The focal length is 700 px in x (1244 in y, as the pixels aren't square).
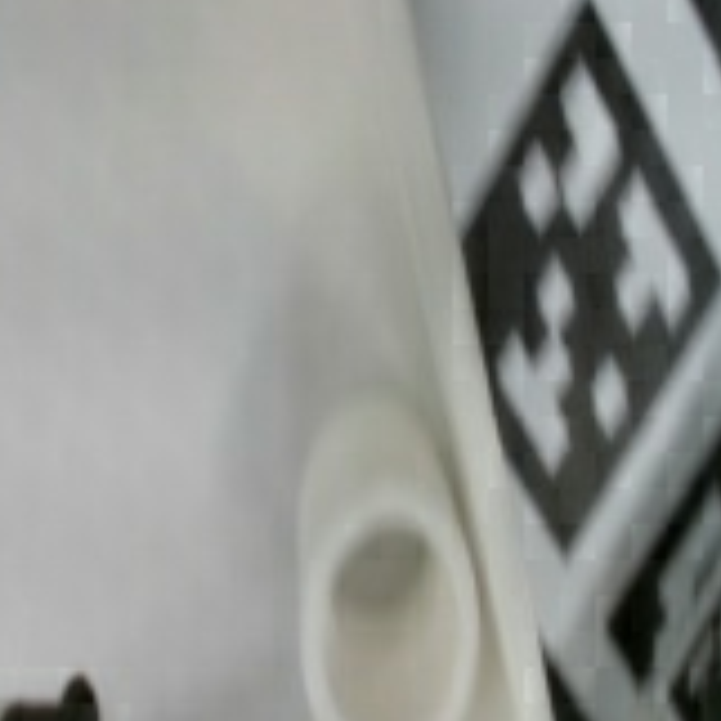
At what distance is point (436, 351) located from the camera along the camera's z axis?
0.149m

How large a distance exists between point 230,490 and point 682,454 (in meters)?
0.103

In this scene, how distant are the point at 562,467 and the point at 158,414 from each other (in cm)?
8.9

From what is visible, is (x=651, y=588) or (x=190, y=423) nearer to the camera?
(x=190, y=423)

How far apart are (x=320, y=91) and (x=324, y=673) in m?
0.063

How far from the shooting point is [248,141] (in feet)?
0.460

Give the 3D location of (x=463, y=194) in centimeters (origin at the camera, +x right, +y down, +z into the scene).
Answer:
(2.2, -2.0, 14.9)

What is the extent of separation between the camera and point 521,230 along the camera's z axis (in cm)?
15.1

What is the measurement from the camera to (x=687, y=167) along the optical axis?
152 mm

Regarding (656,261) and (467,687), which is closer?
(467,687)

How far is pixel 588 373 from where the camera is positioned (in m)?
0.158

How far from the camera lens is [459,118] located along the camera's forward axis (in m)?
0.146

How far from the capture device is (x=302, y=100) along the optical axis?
0.459ft

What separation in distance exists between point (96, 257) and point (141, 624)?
0.046 metres

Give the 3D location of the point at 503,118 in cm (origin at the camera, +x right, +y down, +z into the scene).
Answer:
(3.0, -2.8, 14.7)

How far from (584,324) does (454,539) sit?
0.153 feet

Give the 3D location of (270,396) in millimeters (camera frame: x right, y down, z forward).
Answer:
(-19, 4, 149)

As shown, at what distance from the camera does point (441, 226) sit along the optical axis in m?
0.144

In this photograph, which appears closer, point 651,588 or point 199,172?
point 199,172

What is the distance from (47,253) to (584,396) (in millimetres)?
115

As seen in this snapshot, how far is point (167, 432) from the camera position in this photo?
0.486 ft
